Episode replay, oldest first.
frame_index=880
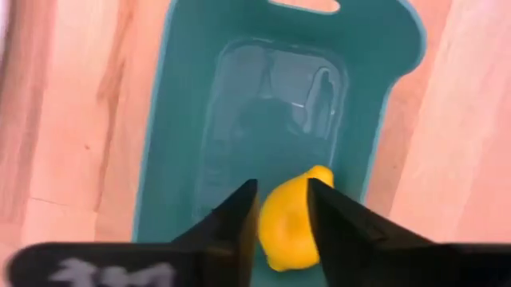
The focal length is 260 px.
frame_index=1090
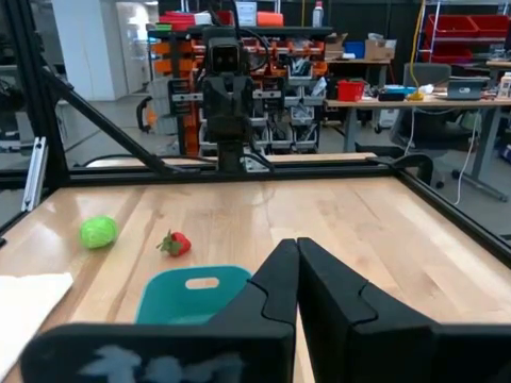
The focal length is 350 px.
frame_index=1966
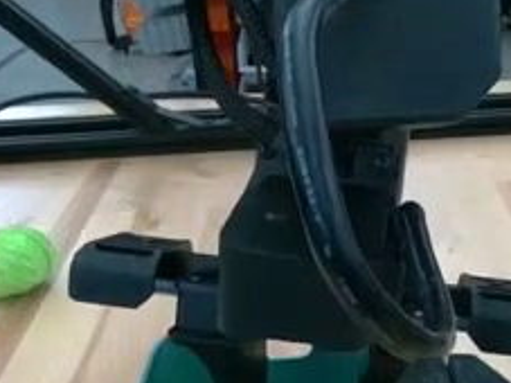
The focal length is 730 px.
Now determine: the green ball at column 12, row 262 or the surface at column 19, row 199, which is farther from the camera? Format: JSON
{"estimate": "surface at column 19, row 199"}
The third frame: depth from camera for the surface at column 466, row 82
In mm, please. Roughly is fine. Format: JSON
{"estimate_mm": 191}
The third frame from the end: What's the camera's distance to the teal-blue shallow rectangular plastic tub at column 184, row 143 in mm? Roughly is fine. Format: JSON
{"estimate_mm": 149}
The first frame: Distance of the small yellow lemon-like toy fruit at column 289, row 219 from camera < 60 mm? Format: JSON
{"estimate": false}
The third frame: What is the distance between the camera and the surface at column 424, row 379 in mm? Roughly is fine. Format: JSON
{"estimate_mm": 90}
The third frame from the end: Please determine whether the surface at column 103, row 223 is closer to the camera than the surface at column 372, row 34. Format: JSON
{"estimate": false}
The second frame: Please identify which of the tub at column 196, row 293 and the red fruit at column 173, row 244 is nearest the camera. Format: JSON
{"estimate": "tub"}
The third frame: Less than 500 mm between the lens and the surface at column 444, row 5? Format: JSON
{"estimate": true}
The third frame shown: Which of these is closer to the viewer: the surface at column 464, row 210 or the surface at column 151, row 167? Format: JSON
{"estimate": "surface at column 464, row 210"}
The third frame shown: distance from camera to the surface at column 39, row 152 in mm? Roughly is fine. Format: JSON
{"estimate_mm": 737}
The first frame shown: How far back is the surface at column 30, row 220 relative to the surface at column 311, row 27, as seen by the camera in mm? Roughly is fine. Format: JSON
{"estimate_mm": 31}
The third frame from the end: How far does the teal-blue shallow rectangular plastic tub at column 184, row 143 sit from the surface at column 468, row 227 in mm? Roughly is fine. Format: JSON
{"estimate_mm": 202}
